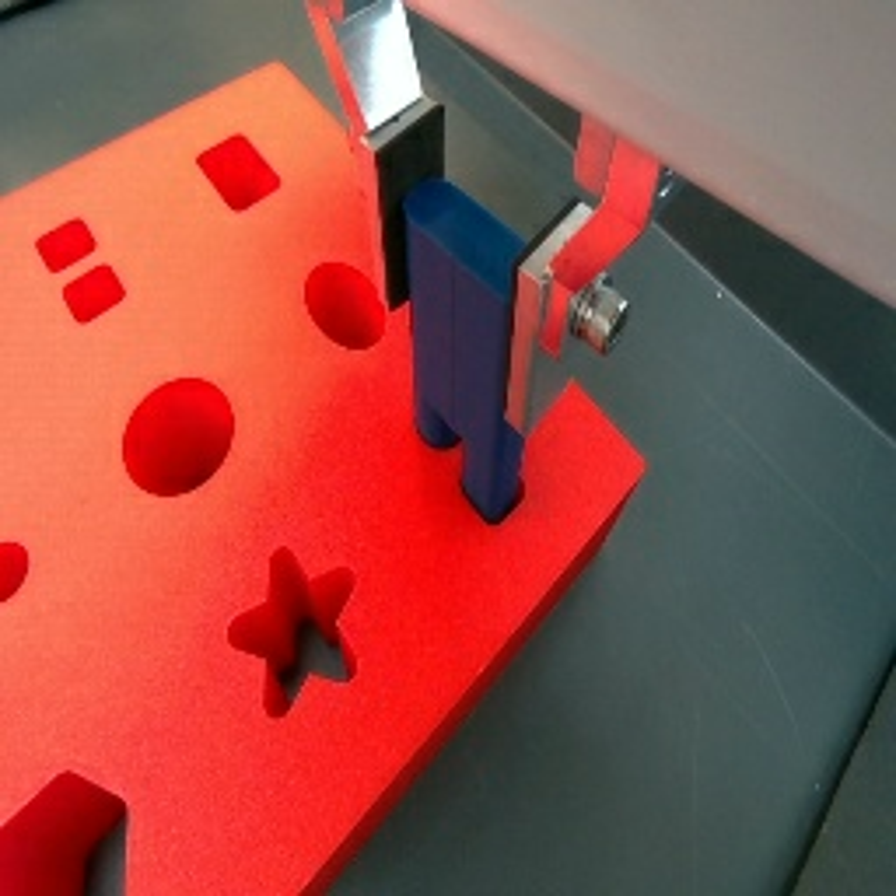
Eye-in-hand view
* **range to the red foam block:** 6.3 in
